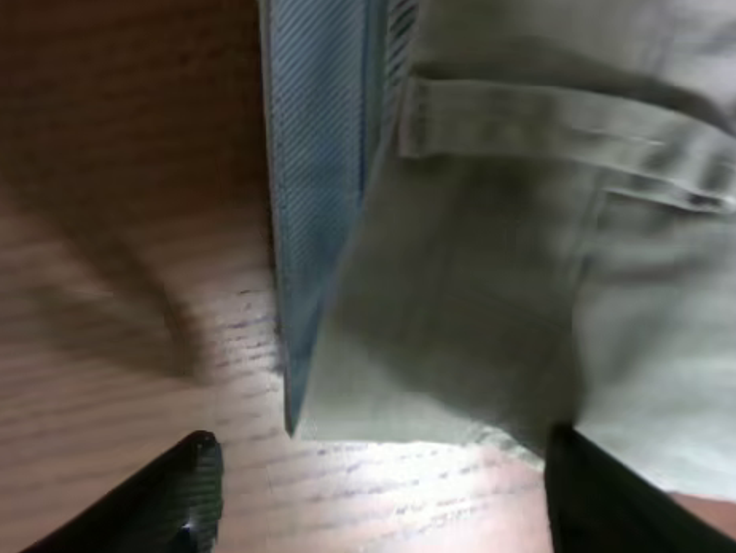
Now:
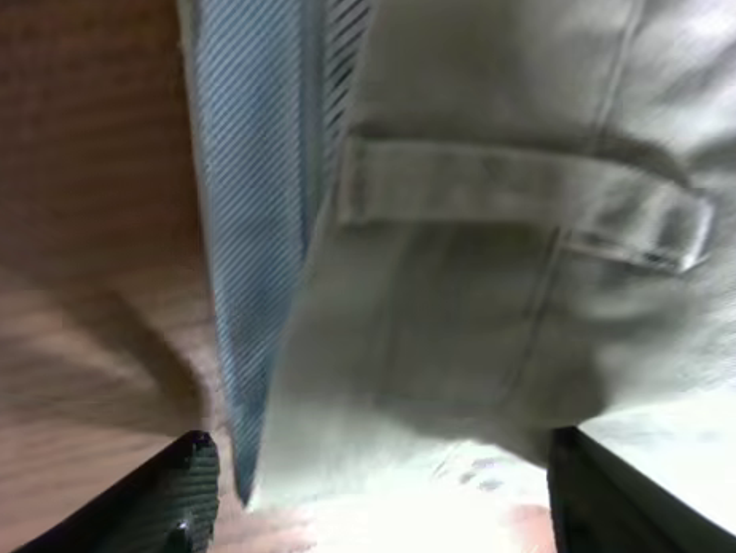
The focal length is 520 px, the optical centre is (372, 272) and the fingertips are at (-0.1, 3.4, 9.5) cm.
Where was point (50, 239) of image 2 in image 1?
[97, 187]
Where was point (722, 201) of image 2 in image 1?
out of view
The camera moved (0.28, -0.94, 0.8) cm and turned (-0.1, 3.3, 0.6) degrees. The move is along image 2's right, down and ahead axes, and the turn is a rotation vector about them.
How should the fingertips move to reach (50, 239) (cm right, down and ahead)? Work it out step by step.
Same point in image 1: (97, 187)
Lens distortion: small
With the camera's turn undone = (97, 187) rotated by (0.1, -3.3, -0.6) degrees = (56, 186)
Parallax in y = 186 - 239 = -53 px
Pixels from centre = 186 - 272 = -86 px
Depth = (focal length * move down - pixels from centre * move ahead) / parallax = (520 * (-0.94) - (-86) * 0.8) / (-53) = (-488.8 - (-68.8)) / (-53) = -420 / (-53) = 7.9 cm
Right of the camera = (x - centre x) * depth / focal length = (50 - 372) * 7.9 / 520 = -4.9 cm
Down from the camera = (y - centre y) * depth / focal length = (239 - 272) * 7.9 / 520 = -0.5 cm
From the fingertips = (right, down, depth) - fingertips = (-4.9, -0.5, 7.9) - (-0.1, 3.4, 9.5) = (-4.8, -3.9, -1.6) cm
Would the fingertips close on that exact spot? no
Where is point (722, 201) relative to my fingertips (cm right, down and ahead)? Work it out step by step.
Same point in image 1: out of view, so can't triangulate
Depth by eye: about 7.9 cm
Right of the camera = (x - centre x) * depth / focal length = (722 - 372) * 7.9 / 520 = 5.3 cm
Down from the camera = (y - centre y) * depth / focal length = (201 - 272) * 7.9 / 520 = -1.1 cm
From the fingertips = (right, down, depth) - fingertips = (5.3, -1.1, 7.9) - (-0.1, 3.4, 9.5) = (5.4, -4.5, -1.6) cm
Would the fingertips close on that exact spot? no
